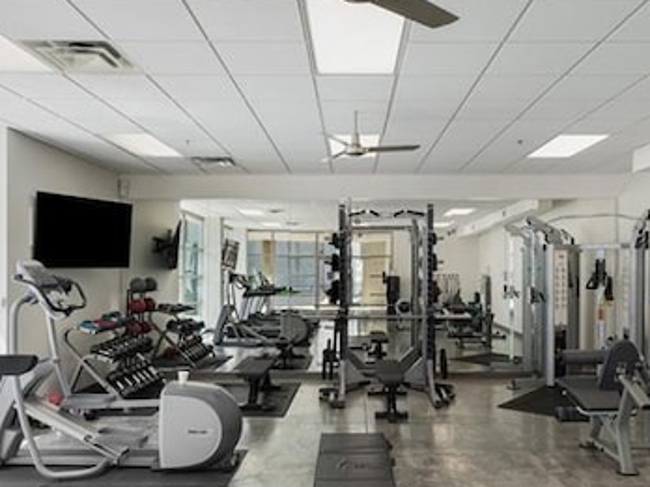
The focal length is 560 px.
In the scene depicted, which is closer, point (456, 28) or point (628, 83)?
point (456, 28)

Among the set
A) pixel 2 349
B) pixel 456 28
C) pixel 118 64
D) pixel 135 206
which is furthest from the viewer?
pixel 135 206

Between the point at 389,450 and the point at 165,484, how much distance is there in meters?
1.73

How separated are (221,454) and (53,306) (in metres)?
1.56

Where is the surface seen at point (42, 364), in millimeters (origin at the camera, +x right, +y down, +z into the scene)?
(-2098, 917, 4210)

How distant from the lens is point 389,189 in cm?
761

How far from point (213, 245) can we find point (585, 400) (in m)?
10.1

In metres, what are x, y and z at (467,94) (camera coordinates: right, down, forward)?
(1.10, -1.13, 4.32)

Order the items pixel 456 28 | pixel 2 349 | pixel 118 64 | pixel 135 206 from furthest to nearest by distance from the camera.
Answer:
pixel 135 206 > pixel 2 349 > pixel 118 64 > pixel 456 28

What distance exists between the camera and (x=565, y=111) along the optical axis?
470cm

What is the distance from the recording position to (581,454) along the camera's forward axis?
429cm

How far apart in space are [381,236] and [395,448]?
11.1 meters

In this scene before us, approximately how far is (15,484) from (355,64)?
12.1 feet

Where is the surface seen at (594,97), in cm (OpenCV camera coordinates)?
(213, -113, 437)

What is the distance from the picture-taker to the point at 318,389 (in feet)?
22.4

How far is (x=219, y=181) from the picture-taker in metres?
7.82

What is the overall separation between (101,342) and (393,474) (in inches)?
171

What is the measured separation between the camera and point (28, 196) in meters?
5.81

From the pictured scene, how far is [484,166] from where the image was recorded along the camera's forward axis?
7.12 m

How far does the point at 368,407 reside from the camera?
5878 mm

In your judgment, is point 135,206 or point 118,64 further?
point 135,206

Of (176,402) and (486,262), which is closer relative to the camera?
(176,402)

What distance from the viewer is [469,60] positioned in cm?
365
